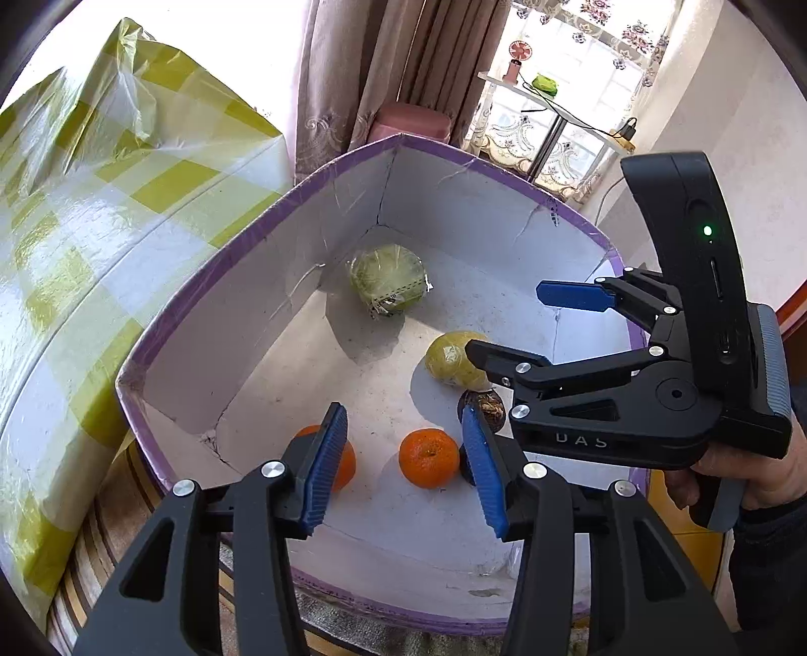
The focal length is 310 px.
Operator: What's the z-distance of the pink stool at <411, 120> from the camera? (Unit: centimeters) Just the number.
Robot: 89.9
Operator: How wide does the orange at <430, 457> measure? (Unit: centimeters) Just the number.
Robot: 4.0
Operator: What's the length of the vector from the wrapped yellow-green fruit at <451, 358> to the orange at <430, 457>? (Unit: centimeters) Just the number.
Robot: 7.7
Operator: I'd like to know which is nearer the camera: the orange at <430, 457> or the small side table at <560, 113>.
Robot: orange
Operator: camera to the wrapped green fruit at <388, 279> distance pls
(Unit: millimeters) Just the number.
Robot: 252
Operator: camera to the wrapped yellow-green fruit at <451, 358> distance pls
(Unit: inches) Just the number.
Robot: 9.1
